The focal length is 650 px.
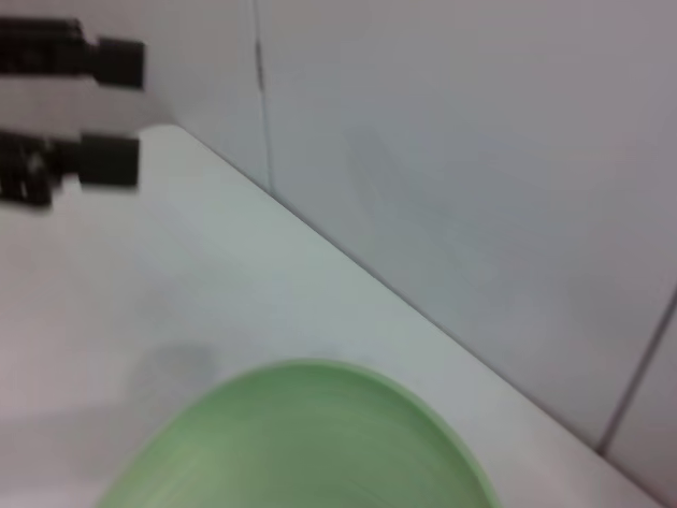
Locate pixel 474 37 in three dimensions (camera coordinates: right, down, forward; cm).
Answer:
(7.9, -12.6, 37.9)

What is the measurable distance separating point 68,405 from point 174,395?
7.5cm

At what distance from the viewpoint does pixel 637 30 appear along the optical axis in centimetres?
30.2

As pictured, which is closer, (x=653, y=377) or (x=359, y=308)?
(x=653, y=377)

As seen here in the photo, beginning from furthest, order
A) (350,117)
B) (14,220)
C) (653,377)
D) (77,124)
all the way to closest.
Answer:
(77,124) > (14,220) > (350,117) > (653,377)

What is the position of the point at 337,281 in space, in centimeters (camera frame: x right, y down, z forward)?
(0.0, 2.5, 58.3)

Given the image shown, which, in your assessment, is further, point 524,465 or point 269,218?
point 269,218

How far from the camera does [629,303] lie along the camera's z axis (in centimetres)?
37.4

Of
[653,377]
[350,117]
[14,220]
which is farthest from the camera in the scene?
[14,220]

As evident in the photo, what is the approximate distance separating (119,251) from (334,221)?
0.669 feet

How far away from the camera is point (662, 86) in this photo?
0.998 feet

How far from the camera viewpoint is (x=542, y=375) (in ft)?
1.52

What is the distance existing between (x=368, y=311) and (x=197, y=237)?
19.2cm

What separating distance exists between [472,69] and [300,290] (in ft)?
0.85

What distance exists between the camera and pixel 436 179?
462 mm

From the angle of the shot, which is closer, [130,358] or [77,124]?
[130,358]

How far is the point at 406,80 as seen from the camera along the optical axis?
17.36 inches

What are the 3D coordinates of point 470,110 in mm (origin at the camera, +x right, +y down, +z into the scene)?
(82, -90, 406)

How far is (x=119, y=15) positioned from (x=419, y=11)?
525 mm

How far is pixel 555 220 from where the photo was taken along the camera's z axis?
390 millimetres

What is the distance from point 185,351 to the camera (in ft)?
1.70

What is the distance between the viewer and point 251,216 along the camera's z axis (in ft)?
2.17

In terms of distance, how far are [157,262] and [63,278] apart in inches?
3.17
